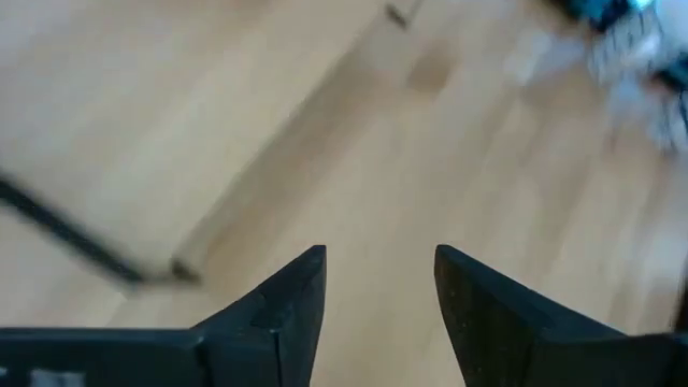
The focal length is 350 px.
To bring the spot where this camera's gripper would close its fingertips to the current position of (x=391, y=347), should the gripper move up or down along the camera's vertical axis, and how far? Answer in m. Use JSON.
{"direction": "down", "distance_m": 0.135}

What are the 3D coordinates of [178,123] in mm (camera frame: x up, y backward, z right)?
(46, -213, -104)

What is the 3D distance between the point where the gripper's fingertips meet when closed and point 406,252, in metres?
0.284

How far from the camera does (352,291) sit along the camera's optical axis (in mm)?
360

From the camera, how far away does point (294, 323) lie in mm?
67

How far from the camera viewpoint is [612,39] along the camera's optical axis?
49.6 centimetres

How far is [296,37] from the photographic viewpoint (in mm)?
248

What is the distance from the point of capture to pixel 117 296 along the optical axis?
309 millimetres

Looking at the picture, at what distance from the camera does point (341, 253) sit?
14.46 inches

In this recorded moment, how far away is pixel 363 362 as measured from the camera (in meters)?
0.346

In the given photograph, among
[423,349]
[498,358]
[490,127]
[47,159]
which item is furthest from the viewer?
[490,127]

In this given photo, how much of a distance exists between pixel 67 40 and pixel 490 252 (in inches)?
16.75

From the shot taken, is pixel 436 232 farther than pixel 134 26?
Yes

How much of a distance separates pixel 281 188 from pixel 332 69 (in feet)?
0.510

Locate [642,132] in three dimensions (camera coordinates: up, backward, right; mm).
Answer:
(97, -517, 444)

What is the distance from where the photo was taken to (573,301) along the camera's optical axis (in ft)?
1.379

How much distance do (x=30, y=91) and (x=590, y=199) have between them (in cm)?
57.8

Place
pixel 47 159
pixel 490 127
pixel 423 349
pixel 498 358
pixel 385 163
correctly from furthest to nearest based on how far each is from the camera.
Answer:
pixel 490 127, pixel 385 163, pixel 423 349, pixel 47 159, pixel 498 358

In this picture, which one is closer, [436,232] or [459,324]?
[459,324]

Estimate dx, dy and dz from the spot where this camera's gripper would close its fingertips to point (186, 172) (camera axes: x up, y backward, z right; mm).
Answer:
(34, -98, -106)

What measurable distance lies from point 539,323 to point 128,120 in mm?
230

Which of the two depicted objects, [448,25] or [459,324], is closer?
[459,324]

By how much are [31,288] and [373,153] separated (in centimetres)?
34.5

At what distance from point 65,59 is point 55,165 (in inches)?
2.61

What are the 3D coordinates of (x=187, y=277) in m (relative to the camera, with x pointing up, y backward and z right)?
(-0.076, -0.326, -0.150)

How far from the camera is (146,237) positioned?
0.635 ft

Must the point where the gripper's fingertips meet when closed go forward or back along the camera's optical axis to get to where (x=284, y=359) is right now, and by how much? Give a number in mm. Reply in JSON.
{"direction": "back", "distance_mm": 48}
